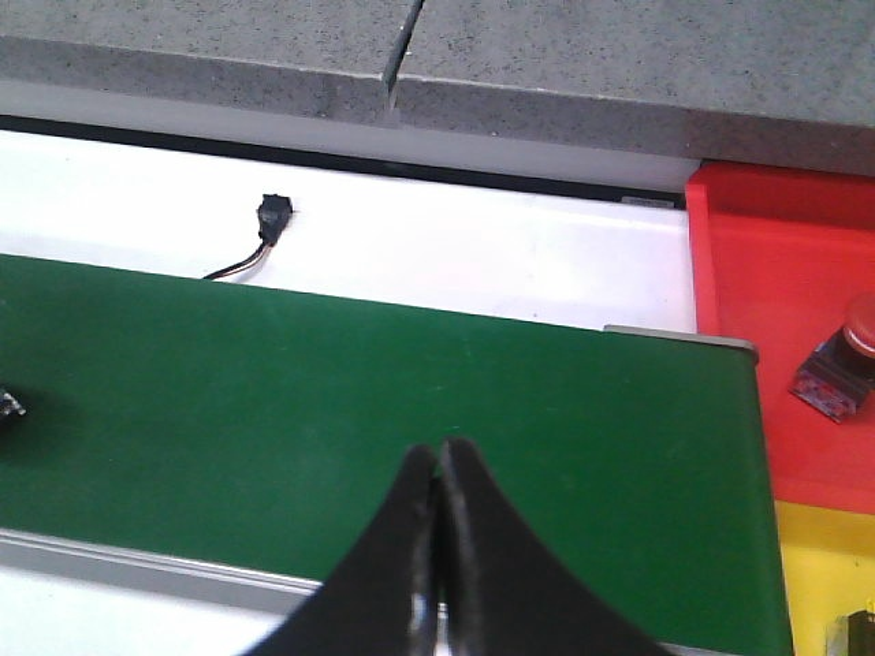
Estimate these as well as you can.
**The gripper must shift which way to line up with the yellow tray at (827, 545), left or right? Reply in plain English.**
To reach the yellow tray, the hand has to go right.

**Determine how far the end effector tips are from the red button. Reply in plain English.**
Distance from the claw tips to the red button is estimated at 33.0 centimeters.

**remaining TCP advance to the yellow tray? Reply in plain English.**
Depth-wise, along the approach, the yellow tray lies in front of the fingers by 19.1 centimeters.

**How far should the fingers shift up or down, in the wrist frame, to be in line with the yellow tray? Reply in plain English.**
In the wrist camera image, the vertical offset of the yellow tray from the gripper's pointing line is 16.6 centimeters down.

